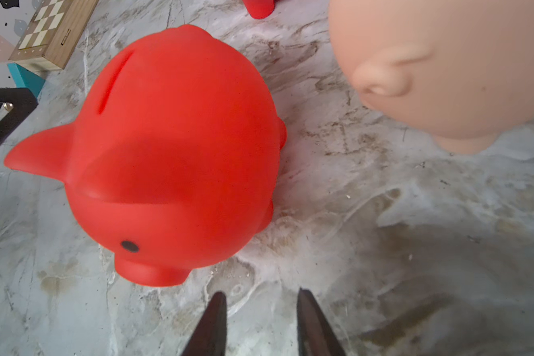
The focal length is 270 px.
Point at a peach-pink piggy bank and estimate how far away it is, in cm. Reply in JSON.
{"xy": [486, 7], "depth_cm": 7.2}
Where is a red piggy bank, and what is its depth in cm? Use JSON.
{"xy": [164, 158], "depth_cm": 10.1}
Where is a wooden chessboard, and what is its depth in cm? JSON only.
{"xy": [54, 31], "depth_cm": 38.5}
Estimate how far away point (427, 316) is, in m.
0.121
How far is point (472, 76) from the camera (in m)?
0.082
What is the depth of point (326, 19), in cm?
20.7
